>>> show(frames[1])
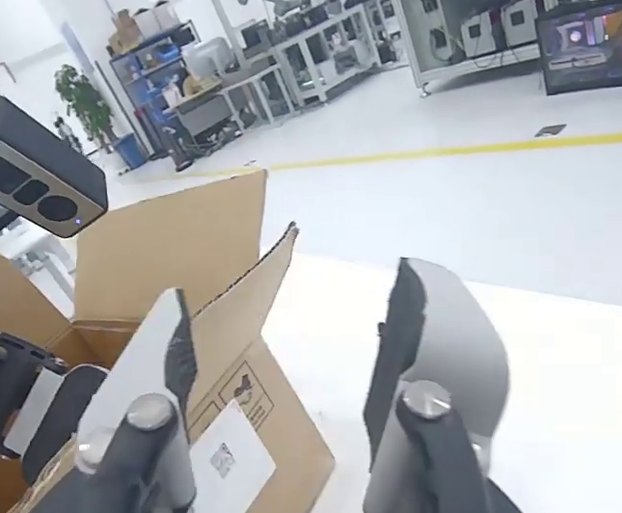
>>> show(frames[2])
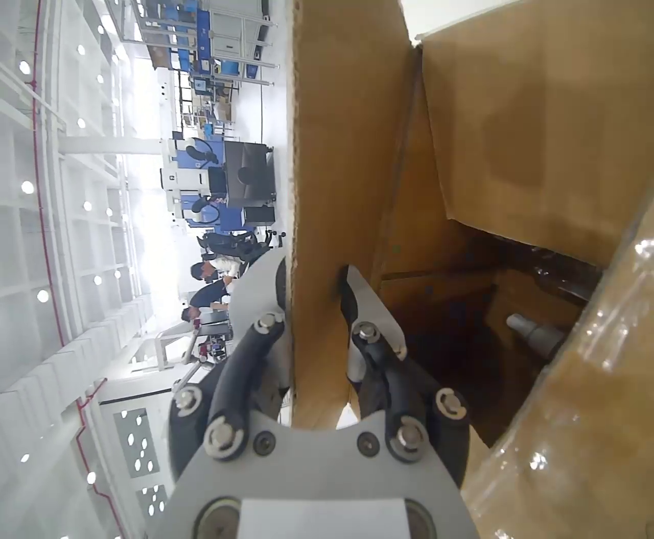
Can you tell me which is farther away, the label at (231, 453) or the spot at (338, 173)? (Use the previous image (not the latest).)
The spot at (338, 173).
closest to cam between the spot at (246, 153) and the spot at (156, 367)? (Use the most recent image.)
The spot at (246, 153).
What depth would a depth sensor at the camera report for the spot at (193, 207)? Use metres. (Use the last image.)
3.37 m.
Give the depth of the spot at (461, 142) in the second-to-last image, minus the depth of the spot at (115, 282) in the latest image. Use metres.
-3.89 m.
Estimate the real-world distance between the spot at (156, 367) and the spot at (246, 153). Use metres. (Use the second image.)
6.99 m.
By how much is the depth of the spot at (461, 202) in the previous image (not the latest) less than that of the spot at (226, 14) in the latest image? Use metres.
0.57 m.
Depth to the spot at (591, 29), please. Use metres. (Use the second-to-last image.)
2.52 m.
